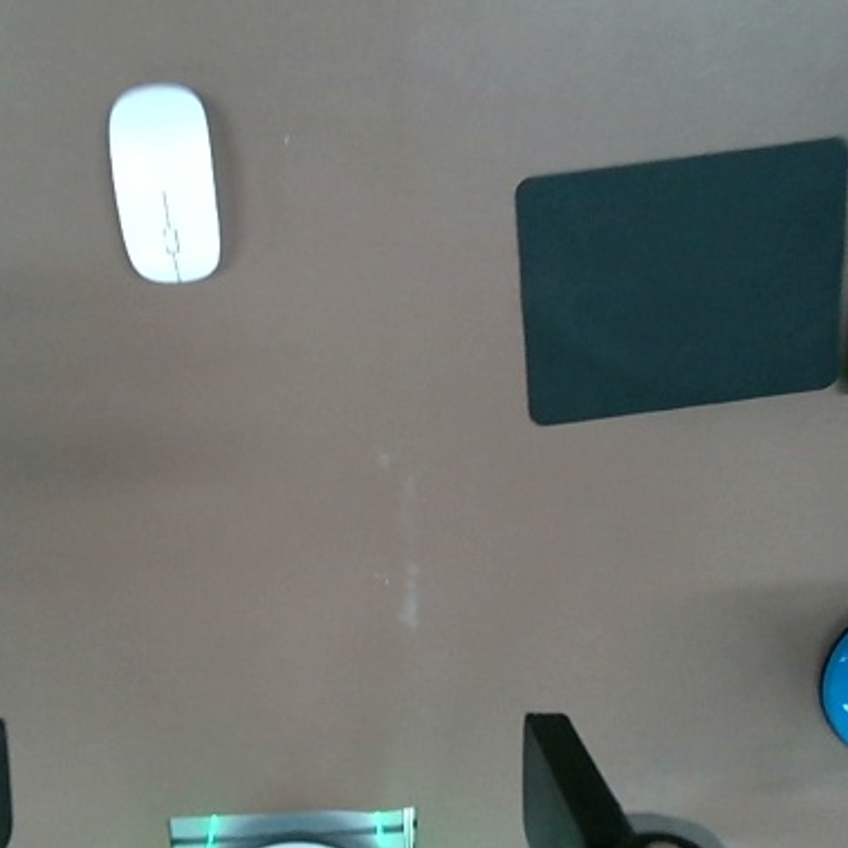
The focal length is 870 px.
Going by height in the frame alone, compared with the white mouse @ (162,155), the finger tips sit lower.
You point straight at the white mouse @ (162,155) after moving 84 mm to the left and 174 mm up.
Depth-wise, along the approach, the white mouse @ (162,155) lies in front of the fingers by 351 mm.
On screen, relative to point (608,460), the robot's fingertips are lower.
